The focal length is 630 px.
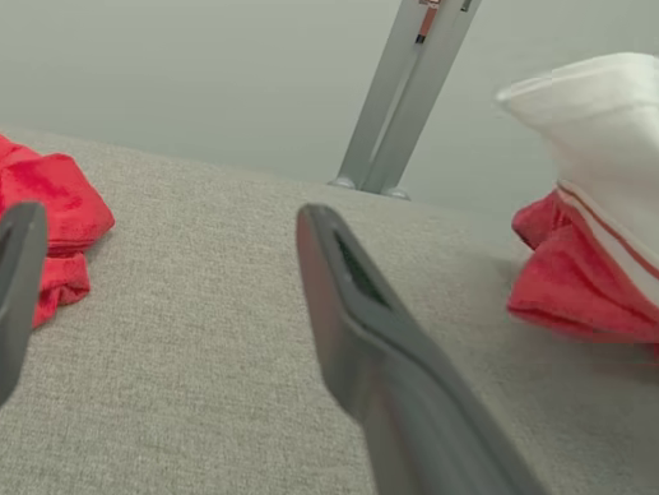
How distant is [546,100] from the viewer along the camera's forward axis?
0.264 metres

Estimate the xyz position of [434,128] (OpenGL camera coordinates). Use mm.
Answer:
(120, 144, -803)

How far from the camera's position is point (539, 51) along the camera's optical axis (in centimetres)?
76.9

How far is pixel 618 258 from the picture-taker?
0.902 feet

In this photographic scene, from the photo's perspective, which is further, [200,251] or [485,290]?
[485,290]

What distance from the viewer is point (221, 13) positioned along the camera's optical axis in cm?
67.0

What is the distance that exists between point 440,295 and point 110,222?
0.190 metres

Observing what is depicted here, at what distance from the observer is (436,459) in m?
0.073

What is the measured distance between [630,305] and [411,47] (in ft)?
1.683

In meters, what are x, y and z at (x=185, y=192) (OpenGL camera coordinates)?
(-0.091, 0.036, -0.399)

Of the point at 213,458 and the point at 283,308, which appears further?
the point at 283,308

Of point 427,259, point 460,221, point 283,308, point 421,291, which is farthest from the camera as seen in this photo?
point 460,221

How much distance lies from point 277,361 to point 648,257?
0.146 metres

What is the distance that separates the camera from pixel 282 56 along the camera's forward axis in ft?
2.334

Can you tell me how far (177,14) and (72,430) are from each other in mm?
550

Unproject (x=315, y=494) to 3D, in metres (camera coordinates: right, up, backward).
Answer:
(-0.006, -0.090, -0.245)

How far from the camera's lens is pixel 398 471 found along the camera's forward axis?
76 mm

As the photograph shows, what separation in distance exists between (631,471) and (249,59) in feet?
1.768

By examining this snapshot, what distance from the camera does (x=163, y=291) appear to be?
0.989ft

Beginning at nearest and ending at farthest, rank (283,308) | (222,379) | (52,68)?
(222,379) < (283,308) < (52,68)

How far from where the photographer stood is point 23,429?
0.216 meters

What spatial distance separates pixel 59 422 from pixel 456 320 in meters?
0.220
